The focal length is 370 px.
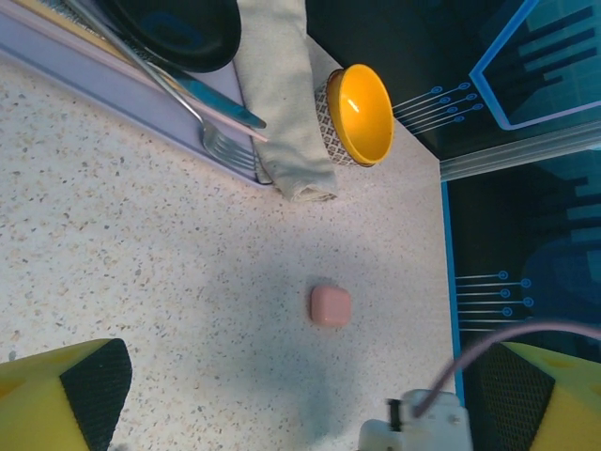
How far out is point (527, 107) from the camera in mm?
645

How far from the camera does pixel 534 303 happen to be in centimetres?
69.9

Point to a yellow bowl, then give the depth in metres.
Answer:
[362, 113], 0.455 metres

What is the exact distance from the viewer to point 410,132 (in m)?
0.740

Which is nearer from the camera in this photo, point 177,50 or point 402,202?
point 177,50

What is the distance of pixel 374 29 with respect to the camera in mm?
492

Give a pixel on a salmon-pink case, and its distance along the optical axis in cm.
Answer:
(330, 305), 40.0 cm

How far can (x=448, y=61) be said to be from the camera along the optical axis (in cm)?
54.6

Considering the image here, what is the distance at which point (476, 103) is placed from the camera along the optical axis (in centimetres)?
64.1

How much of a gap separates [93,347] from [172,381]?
21.3 cm

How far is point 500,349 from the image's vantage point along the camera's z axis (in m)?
0.089

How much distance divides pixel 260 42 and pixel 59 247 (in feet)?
0.887

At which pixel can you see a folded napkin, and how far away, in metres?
[282,94], 0.387 metres

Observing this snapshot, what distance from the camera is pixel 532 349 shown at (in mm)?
84

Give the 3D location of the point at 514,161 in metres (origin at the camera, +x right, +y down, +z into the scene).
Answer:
(0.450, -0.134, 0.763)

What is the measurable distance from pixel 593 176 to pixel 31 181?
0.857 metres

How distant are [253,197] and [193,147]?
78 mm

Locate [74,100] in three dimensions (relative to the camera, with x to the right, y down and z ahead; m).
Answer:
(-0.157, -0.087, 0.251)

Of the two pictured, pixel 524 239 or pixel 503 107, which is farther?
pixel 524 239

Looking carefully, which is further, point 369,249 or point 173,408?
point 369,249
